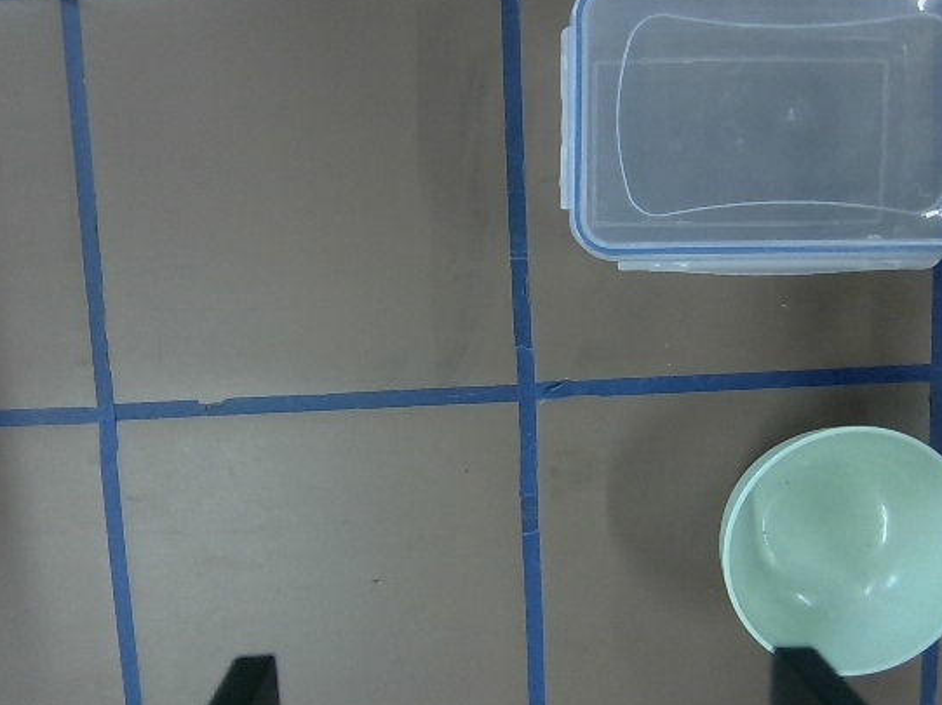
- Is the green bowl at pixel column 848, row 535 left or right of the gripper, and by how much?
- right 8.4 inches
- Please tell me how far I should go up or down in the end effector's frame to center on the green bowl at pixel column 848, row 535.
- down 2.7 inches
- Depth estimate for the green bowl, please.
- 18.5 inches
